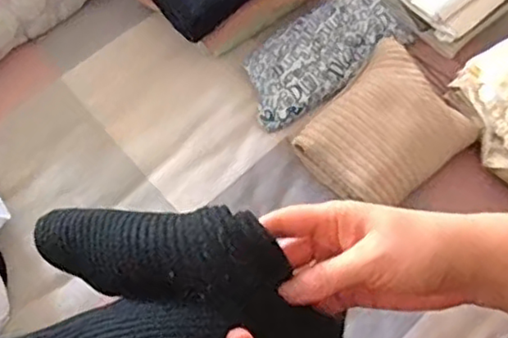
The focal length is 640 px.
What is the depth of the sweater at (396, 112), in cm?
94.1
